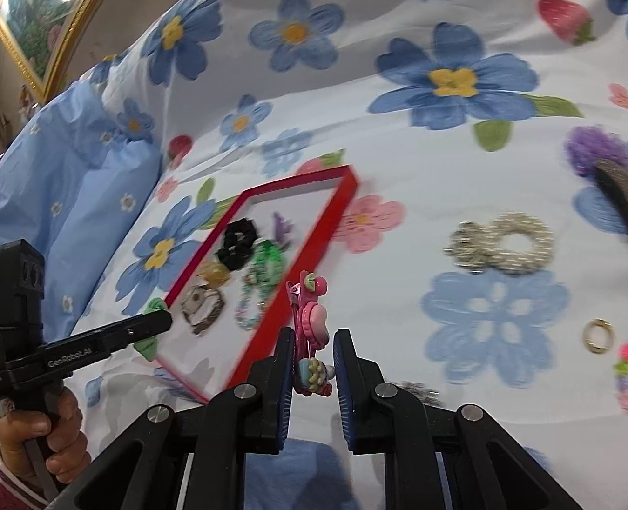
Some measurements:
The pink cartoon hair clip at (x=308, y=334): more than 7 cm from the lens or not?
yes
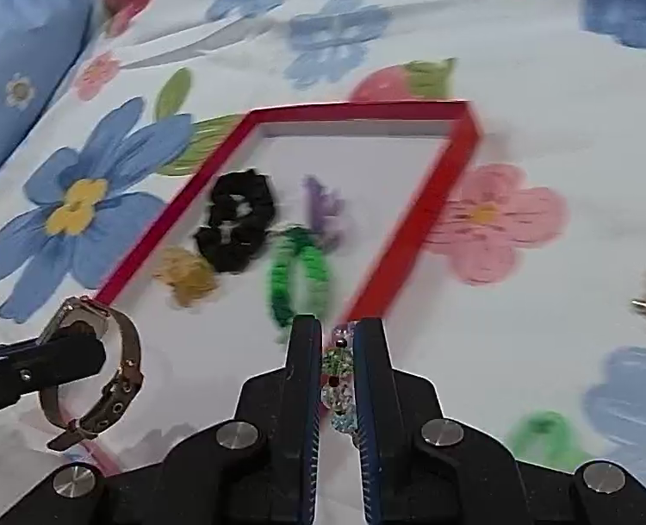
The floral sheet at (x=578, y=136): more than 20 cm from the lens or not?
yes
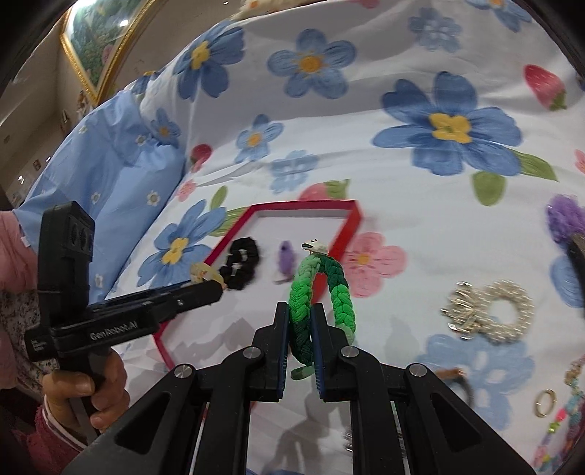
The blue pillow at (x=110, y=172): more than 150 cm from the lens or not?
no
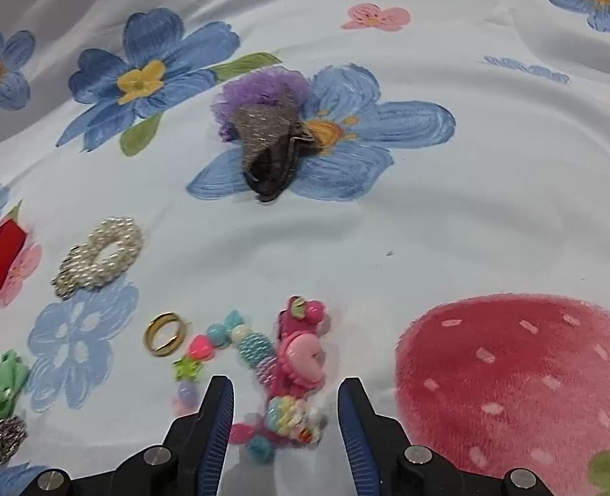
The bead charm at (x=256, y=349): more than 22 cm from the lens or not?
no
